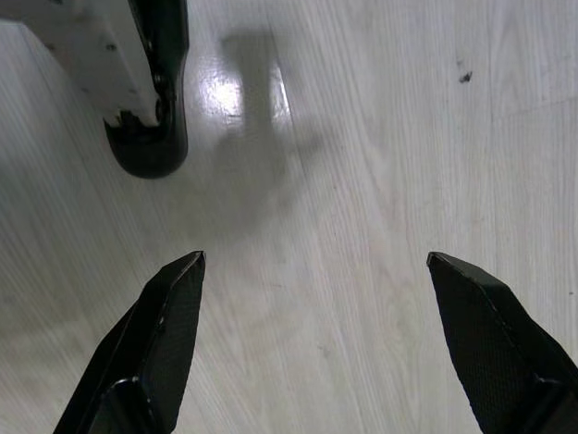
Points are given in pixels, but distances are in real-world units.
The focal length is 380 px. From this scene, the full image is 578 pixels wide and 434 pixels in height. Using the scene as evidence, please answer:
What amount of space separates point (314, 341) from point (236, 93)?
0.304 metres

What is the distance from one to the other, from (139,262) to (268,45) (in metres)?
0.257

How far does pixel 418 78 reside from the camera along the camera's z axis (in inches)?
14.57

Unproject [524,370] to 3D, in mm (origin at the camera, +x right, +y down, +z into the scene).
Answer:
(43, 28, 68)

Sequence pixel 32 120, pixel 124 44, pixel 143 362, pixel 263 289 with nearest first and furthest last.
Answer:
pixel 143 362 → pixel 124 44 → pixel 32 120 → pixel 263 289

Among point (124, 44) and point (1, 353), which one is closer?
point (124, 44)

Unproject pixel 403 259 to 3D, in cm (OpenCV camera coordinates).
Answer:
(13.5, 5.0, 43.8)

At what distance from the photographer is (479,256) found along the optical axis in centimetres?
45.0

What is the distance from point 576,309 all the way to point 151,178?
0.561 metres

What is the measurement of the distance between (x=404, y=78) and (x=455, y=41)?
59 mm

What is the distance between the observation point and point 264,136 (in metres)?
0.378

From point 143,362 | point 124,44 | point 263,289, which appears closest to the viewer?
point 143,362

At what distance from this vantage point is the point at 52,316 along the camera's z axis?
15.57 inches

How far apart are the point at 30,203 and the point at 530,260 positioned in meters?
0.564

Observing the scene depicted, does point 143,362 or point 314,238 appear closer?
point 143,362

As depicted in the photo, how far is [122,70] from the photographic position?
21.3 cm

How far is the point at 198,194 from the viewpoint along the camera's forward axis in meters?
0.389

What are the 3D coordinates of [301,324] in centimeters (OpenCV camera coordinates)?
(1.6, 12.9, 45.1)

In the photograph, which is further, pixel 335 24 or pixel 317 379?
pixel 317 379

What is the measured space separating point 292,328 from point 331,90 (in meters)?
0.275

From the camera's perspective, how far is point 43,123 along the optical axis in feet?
1.107

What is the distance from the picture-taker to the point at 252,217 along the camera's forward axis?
15.85 inches

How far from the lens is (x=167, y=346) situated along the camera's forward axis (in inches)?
3.03
